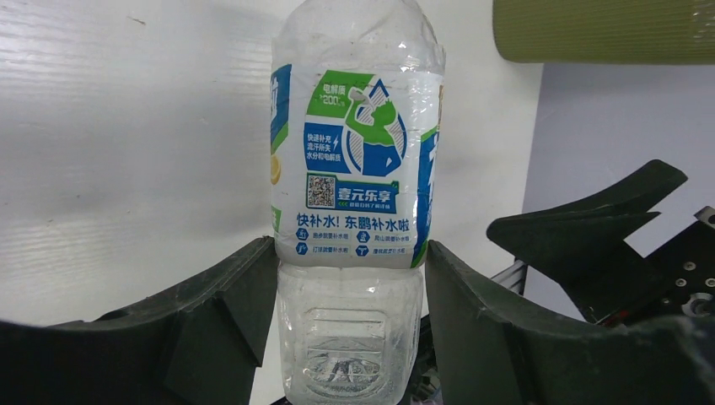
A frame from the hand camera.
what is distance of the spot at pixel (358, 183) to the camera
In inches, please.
around 4.9 inches
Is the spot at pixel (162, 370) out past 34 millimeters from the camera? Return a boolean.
true
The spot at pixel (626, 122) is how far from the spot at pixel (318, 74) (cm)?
around 65.3 centimeters
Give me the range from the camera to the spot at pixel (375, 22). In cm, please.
around 11.6 centimeters
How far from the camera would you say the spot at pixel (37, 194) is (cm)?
around 18.7 centimeters
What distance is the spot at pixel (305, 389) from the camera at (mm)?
around 144 millimeters
